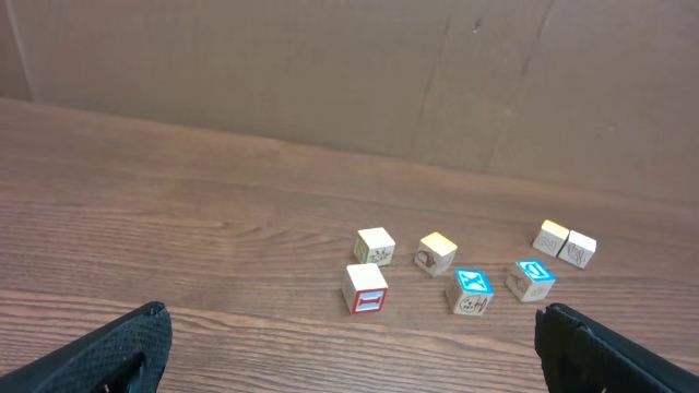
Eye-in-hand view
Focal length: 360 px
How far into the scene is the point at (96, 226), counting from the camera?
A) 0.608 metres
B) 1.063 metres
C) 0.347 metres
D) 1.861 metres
C
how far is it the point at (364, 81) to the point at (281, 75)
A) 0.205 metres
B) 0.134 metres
B
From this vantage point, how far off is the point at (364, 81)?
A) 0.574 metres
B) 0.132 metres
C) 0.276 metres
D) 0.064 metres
A
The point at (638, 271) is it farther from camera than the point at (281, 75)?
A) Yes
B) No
B
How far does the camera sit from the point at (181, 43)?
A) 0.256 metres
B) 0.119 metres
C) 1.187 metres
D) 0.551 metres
D
